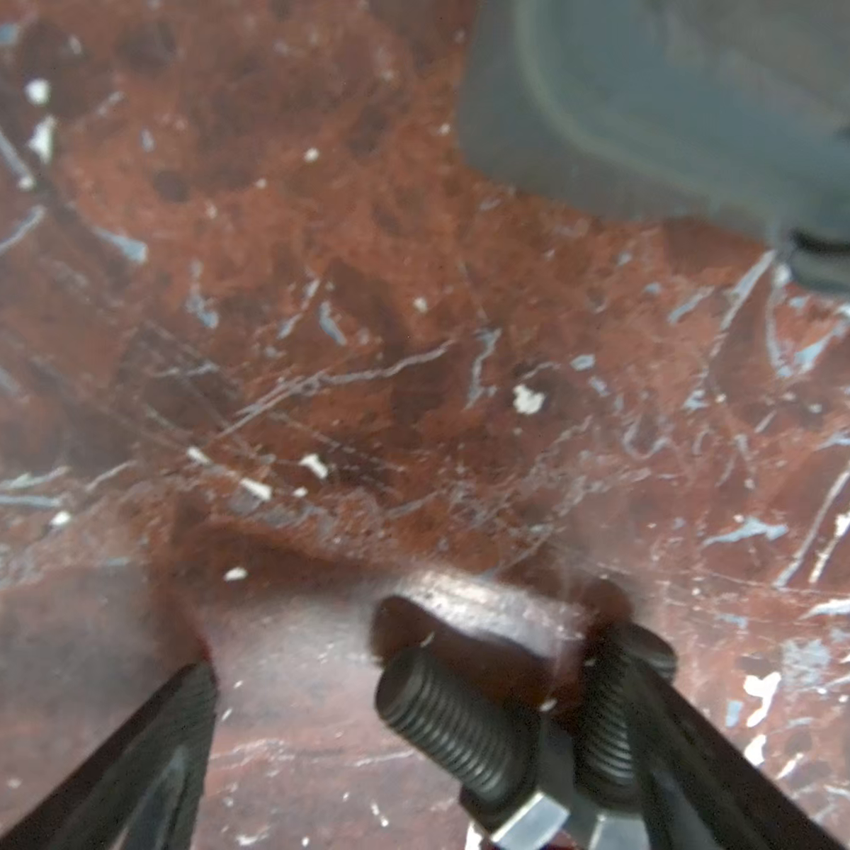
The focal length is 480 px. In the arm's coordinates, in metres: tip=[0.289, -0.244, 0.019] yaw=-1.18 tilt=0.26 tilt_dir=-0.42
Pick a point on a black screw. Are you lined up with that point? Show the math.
Black screw: pixel (432, 706)
Going straight down, the gripper lands at: (419, 698)
Gap right in the picture ≈ 0.003 m
Gap up in the picture ≈ 0.001 m
Picture right, in the arm's axes = (cos(yaw), sin(yaw)) = (cos(-1.18), sin(-1.18)) = (0.381, -0.925)
Picture up, in the arm's axes = (-sin(yaw), cos(yaw)) = (0.925, 0.381)
Move = gap right × picture right + gap up × picture up = 0.003 × (0.381, -0.925) + 0.001 × (0.925, 0.381) = (0.002, -0.002) m
Goal = tip + move = (0.289, -0.244) + (0.002, -0.002) = (0.291, -0.246) m
Distance to move = √(0.002² + (-0.002)²) = 0.003 m
Lined up (within 0.02 m)? 0.003 < 0.02, so yes
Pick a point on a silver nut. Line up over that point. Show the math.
Silver nut: pixel (531, 822)
Going straight down, the gripper lands at: (419, 698)
Gap right in the picture ≈ 0.020 m
Gap up in the picture ≈ -0.019 m
Picture right, in the arm's axes = (cos(yaw), sin(yaw)) = (cos(-1.18), sin(-1.18)) = (0.381, -0.925)
Picture up, in the arm's axes = (-sin(yaw), cos(yaw)) = (0.925, 0.381)
Move = gap right × picture right + gap up × picture up = 0.020 × (0.381, -0.925) + (-0.019) × (0.925, 0.381) = (-0.010, -0.026) m
Goal = tip + move = (0.289, -0.244) + (-0.010, -0.026) = (0.279, -0.270) m
Distance to move = √((-0.010)² + (-0.026)²) = 0.028 m
Lined up before the move (within 0.02 m)? 0.028 ≥ 0.02, so no
